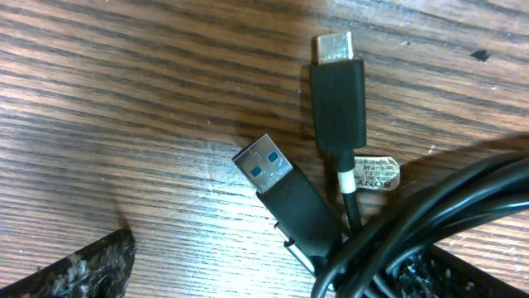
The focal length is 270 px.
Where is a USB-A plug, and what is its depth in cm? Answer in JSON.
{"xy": [273, 179], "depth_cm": 7.5}
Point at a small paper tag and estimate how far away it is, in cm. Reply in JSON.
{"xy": [376, 175], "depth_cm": 8.1}
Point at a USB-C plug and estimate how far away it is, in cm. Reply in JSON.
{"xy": [338, 83], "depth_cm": 6.6}
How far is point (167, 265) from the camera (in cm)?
10.2
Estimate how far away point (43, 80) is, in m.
0.07
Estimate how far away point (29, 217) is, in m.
0.09
